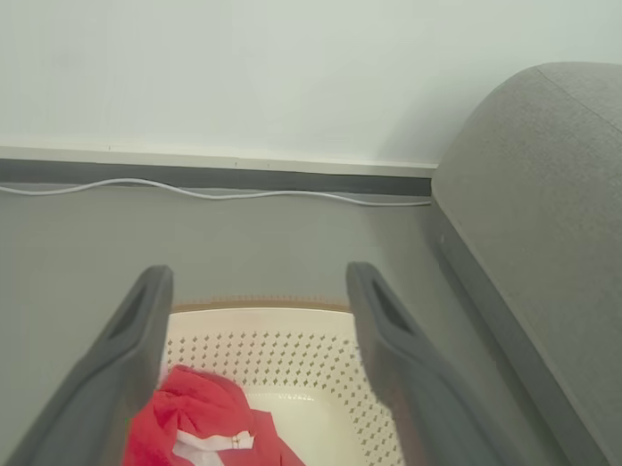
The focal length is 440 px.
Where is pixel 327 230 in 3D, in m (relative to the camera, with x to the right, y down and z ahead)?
(0.032, -0.005, 0.801)

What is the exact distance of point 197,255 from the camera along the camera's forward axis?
678 mm

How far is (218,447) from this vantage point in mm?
424

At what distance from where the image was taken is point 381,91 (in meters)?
0.759

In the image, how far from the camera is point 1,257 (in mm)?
585

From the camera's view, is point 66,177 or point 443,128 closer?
point 66,177

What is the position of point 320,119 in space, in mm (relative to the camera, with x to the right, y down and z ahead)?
(18, -198, 773)

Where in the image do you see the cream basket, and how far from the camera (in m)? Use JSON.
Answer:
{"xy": [313, 349], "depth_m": 0.501}

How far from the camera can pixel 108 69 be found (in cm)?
62.0

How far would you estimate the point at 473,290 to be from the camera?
0.678m

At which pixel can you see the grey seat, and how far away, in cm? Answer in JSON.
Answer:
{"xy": [589, 262], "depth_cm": 47.7}

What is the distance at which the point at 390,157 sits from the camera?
34.47 inches

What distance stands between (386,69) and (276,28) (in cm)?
19.9

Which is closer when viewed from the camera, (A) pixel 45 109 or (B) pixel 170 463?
(B) pixel 170 463

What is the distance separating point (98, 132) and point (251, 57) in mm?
276

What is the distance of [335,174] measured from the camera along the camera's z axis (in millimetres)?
858

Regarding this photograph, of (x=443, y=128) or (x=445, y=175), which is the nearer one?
(x=445, y=175)

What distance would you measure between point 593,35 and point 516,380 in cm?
59.1
